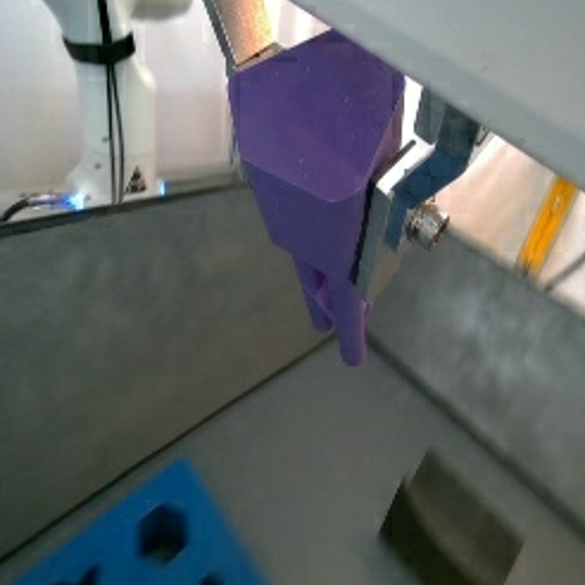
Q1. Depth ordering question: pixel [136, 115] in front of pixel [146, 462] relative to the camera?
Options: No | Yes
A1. No

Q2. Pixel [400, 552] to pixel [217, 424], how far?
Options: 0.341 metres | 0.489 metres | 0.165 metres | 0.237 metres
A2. 0.237 metres

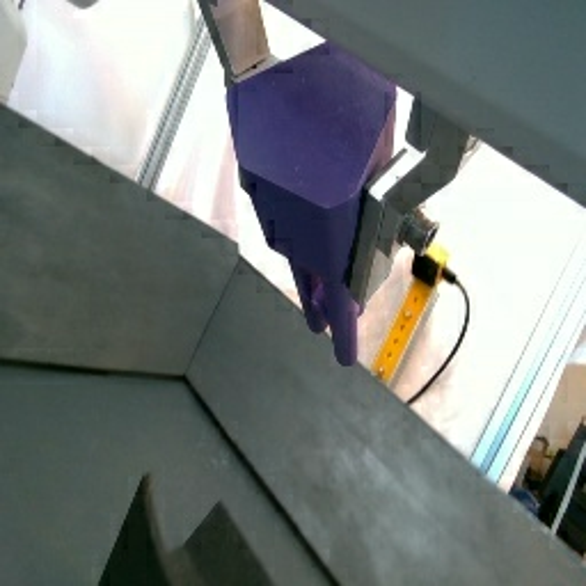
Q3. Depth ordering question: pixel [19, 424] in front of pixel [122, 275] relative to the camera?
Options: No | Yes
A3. Yes

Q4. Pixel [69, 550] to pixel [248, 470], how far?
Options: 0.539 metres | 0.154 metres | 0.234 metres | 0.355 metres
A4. 0.234 metres

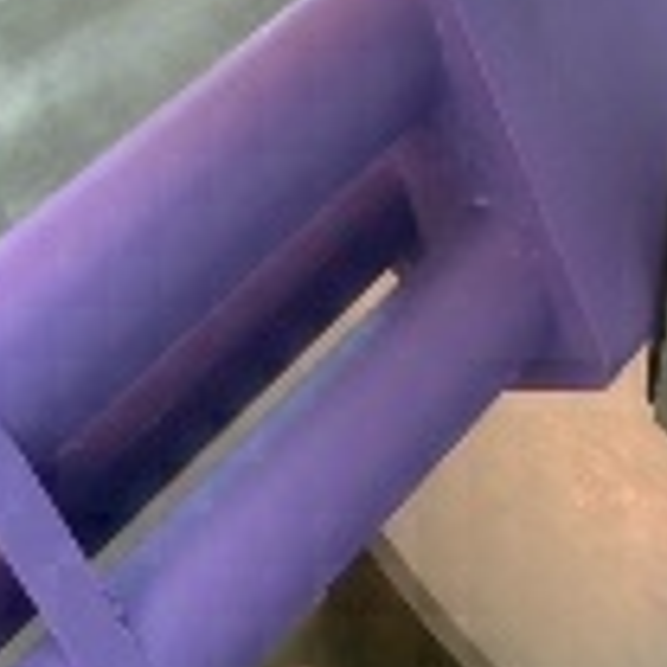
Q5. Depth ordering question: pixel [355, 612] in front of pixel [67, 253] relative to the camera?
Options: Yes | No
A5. No

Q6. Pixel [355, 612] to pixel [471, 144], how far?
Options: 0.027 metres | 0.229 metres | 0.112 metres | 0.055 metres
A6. 0.229 metres

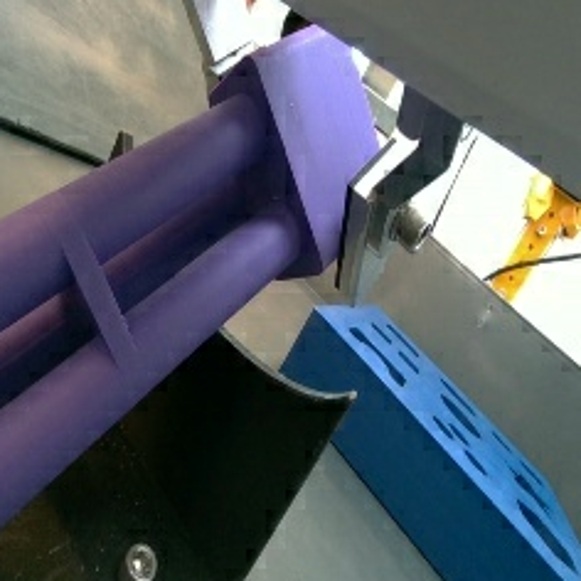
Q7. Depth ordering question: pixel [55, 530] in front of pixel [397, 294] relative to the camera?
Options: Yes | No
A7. Yes

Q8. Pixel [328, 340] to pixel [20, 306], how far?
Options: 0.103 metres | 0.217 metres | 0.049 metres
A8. 0.217 metres

